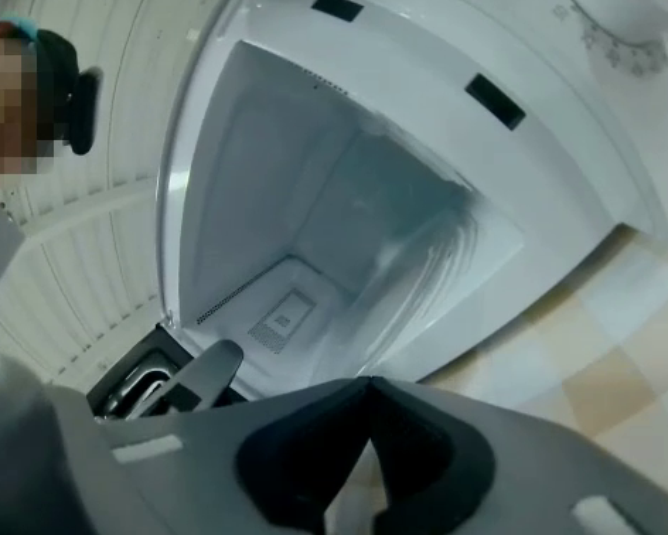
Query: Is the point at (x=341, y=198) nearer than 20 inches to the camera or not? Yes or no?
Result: yes
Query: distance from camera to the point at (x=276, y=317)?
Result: 350 millimeters
